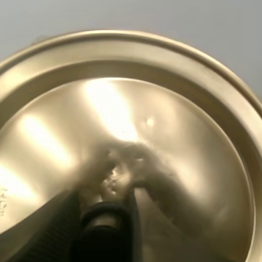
Can you tell how far the gold lid at (x=193, y=144) is from the camera? Measure in inches. -> 5.7 inches.
Pick the nearer of point (x=209, y=45) and point (x=227, y=208). -> Point (x=227, y=208).
how far away is point (x=7, y=76) from the camera in this shot
Measure in inches. -> 5.5 inches.
What is the depth value of point (x=54, y=129)? Measure in inches. -> 5.7 inches.
What is the depth value of point (x=154, y=123)? Measure in inches. -> 5.6 inches.
How far does the camera sit from point (x=148, y=129)? Measure in inches. -> 5.6 inches.
Does point (x=247, y=205) fall at a range of less than 14 inches from the camera? Write 1 for yes and 0 for no. -> 1
If you stretched a string from point (x=148, y=129) straight to the gold lid at (x=193, y=144), how long would it be? Measure in inches. -> 0.9 inches.
